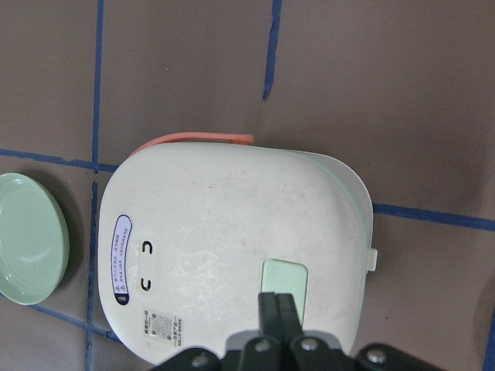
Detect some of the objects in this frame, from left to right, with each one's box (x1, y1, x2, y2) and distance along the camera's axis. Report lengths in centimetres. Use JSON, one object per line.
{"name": "light green plate", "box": [0, 173, 69, 305], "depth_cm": 55.9}
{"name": "white plastic container", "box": [98, 142, 376, 364], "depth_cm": 22.3}
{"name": "light green plate", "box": [261, 259, 308, 325], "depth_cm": 20.3}

